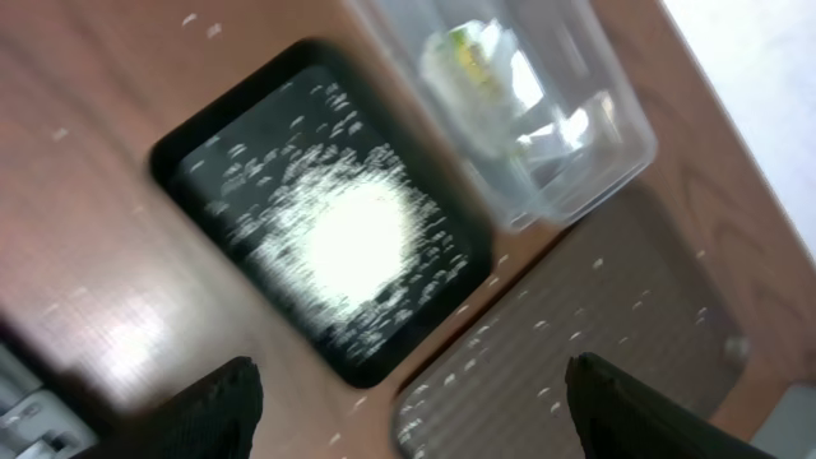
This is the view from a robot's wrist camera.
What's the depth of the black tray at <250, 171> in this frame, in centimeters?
approx. 37.1 cm
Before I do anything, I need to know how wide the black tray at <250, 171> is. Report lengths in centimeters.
approx. 19.9 cm
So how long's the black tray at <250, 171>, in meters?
approx. 0.293 m
